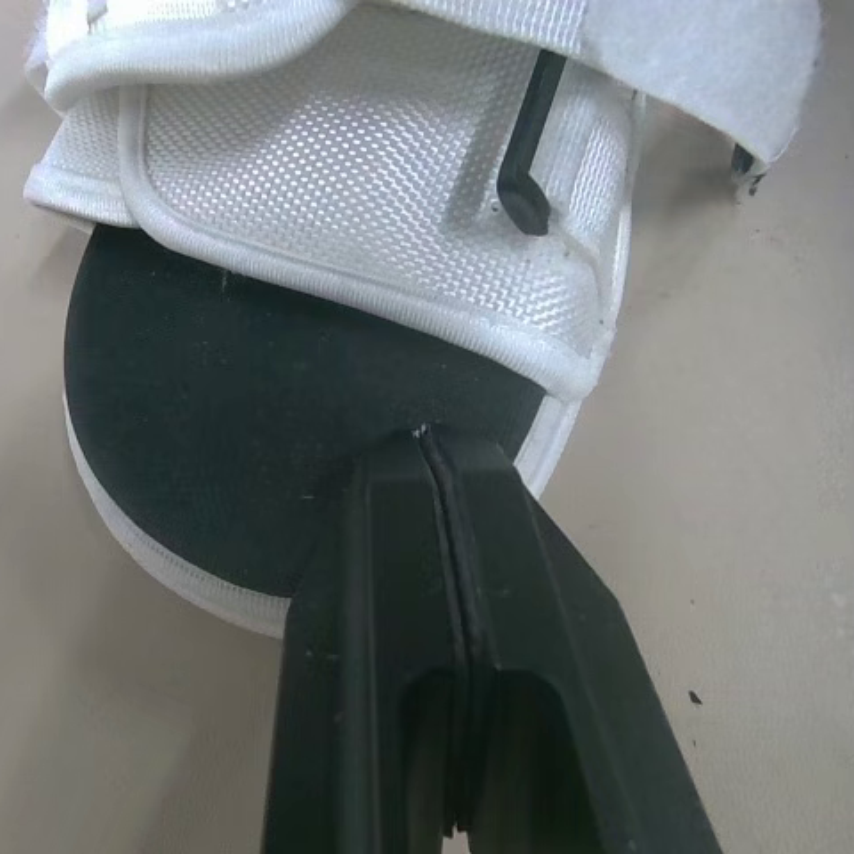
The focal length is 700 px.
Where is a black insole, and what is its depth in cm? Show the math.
Location: (228, 392)
Endpoints: (223, 577), (323, 300)
Span in pixels = sqrt((323 - 223)**2 + (577 - 300)**2) = 294 px
Physical span ~ 4.2 cm
Distance from the camera = focal length * physical span / span in pixels = 700 * 4.2 / 294 = 10.0 cm
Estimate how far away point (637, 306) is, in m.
0.13
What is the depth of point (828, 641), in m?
0.10
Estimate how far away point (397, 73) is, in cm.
9.6
